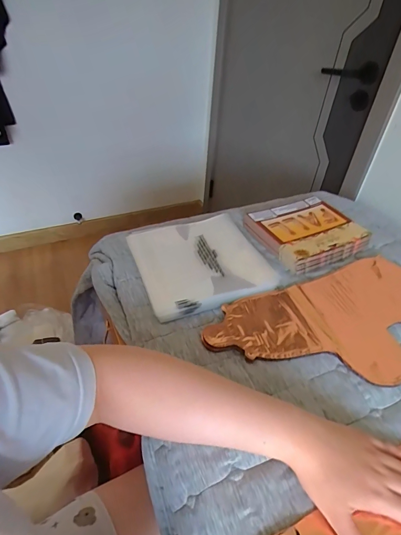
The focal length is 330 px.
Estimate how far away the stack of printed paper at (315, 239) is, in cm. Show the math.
Opposite edges: (243, 219), (370, 235)
Actual size ≈ 26.0 cm
Size in pixels = √((370 − 243)² + (235 − 219)²) = 128 px
Distance from the camera = focal length × actual size / size in pixels = 330 × 26.0 / 128 = 67.0 cm
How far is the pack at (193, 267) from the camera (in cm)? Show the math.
Opposite edges: (152, 309), (275, 270)
Actual size ≈ 22.8 cm
Size in pixels = √((275 − 152)² + (309 − 270)²) = 129 px
Distance from the camera = focal length × actual size / size in pixels = 330 × 22.8 / 129 = 58.3 cm
